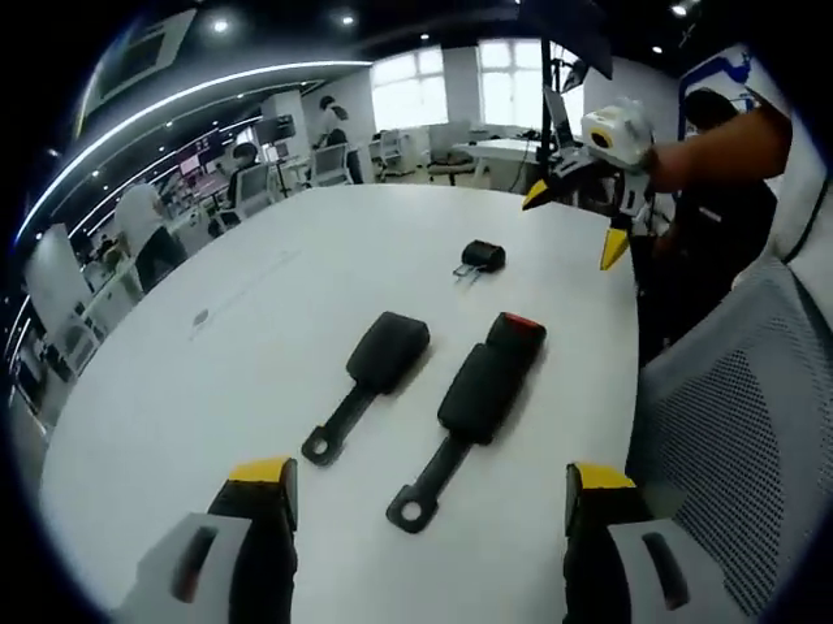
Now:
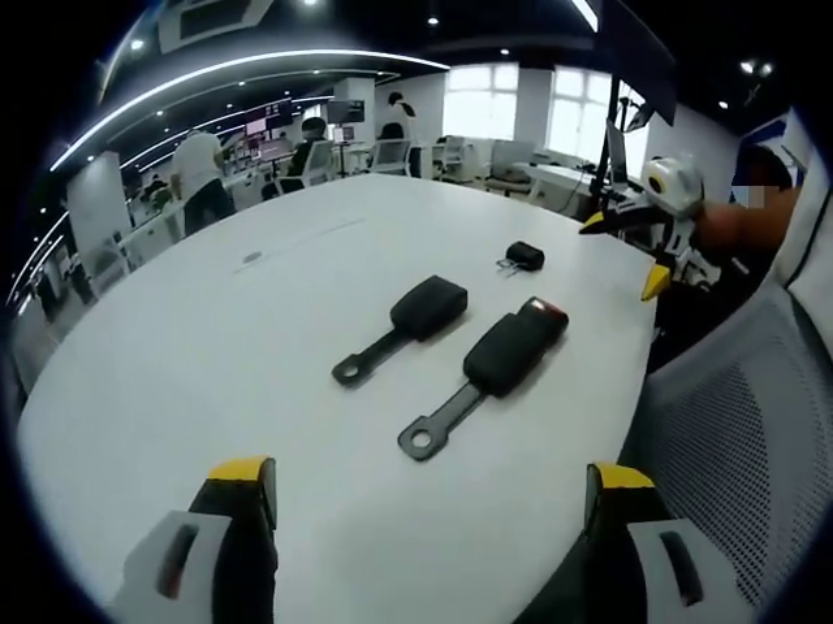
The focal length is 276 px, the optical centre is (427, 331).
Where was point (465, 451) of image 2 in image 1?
[459, 512]
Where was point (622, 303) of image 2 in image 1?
[597, 286]
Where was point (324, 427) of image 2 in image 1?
[311, 514]
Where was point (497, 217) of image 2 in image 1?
[445, 213]
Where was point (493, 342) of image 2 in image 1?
[466, 383]
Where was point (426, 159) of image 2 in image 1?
[364, 159]
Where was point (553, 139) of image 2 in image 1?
[488, 113]
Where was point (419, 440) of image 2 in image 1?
[409, 512]
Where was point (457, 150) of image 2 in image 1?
[394, 143]
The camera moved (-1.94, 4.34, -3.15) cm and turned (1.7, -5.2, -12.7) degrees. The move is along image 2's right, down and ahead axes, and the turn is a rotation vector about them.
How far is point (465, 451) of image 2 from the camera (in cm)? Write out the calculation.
Same point in image 1: (459, 512)
Lens distortion: too large to triangulate
Depth ≈ 18.1 cm
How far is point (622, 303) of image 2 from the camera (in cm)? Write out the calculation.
Same point in image 1: (597, 286)
Lens distortion: too large to triangulate
Depth ≈ 33.1 cm
